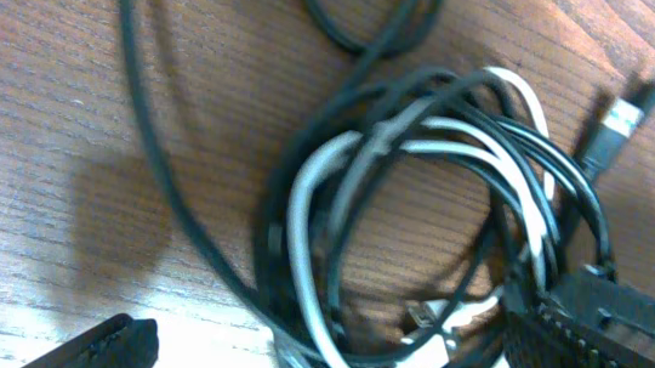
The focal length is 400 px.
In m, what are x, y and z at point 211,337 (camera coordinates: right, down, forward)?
(-0.037, 0.049, 0.125)

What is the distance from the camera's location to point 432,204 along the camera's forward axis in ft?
0.49

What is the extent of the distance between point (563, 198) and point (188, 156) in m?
0.15

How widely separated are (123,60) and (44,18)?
0.02 meters

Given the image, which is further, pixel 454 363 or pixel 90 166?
pixel 454 363

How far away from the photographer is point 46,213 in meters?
0.11

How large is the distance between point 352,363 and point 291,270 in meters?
0.04

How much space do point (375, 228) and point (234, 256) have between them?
0.05 m

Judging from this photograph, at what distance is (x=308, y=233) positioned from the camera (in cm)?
12.9

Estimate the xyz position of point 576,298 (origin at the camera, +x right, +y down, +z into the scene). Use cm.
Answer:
(8.3, 3.8, 12.9)

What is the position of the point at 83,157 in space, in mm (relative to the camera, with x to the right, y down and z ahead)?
(-68, -7, 110)

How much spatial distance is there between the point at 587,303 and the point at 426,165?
7.0 centimetres

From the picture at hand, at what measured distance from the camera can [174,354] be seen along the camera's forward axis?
12.1 centimetres

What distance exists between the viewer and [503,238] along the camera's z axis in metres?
0.16

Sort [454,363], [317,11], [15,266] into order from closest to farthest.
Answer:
[15,266]
[317,11]
[454,363]

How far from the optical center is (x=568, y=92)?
167 millimetres

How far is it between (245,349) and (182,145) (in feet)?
0.23

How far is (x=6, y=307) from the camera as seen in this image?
10.6 cm

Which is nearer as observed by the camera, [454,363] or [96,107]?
[96,107]

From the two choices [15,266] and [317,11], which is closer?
[15,266]

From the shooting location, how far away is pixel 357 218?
0.13 meters

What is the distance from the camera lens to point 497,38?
0.502 ft

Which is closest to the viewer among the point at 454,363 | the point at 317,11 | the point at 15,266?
the point at 15,266
